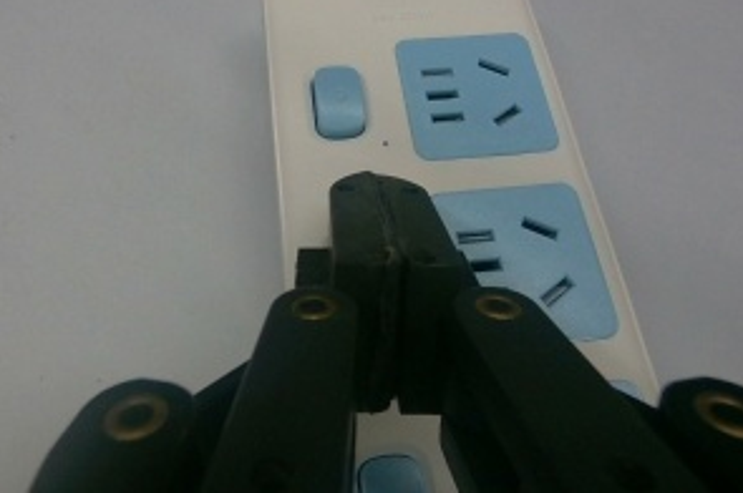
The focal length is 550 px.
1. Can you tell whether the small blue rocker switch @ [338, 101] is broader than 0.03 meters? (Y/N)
N
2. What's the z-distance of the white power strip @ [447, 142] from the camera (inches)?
4.9 inches
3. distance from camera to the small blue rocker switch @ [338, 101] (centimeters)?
12.6 centimeters
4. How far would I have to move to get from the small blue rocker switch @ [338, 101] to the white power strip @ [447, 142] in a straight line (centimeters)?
2.6 centimeters
